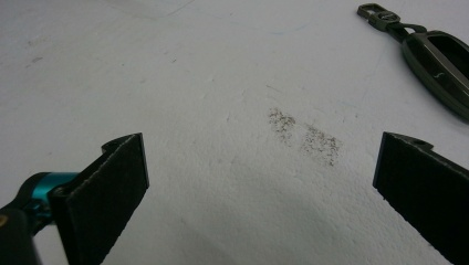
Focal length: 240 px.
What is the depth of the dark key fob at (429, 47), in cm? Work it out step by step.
Physical span ≈ 3.7 cm
Edge pixels: (410, 67), (444, 33)
Apparent span = sqrt((444 - 410)^2 + (67 - 33)^2) = 48 px
Distance = focal length * physical span / apparent span = 240 * 3.7 / 48 = 18.5 cm
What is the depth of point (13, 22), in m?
0.256
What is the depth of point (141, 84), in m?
0.190
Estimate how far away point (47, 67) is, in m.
0.208
